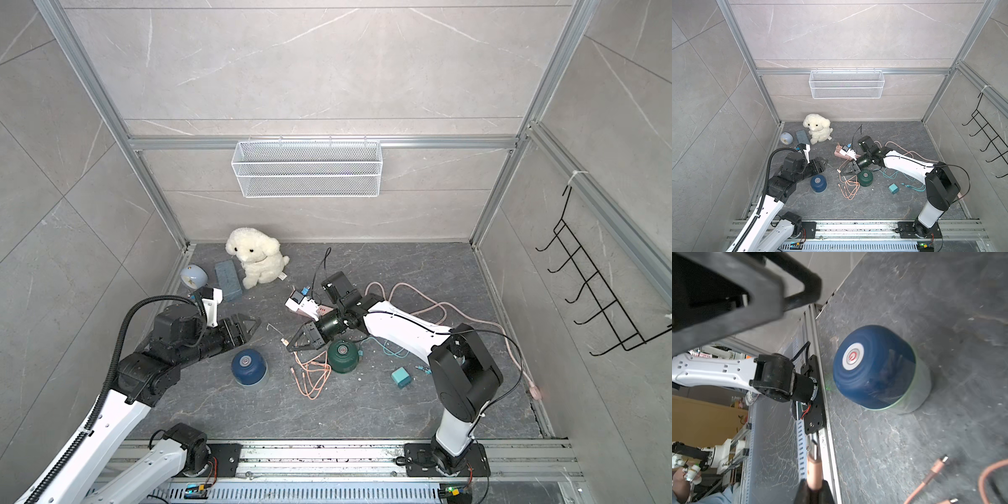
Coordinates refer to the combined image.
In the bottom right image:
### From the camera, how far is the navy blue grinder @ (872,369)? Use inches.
About 6.3 inches

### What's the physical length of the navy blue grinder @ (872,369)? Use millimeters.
About 128 millimeters

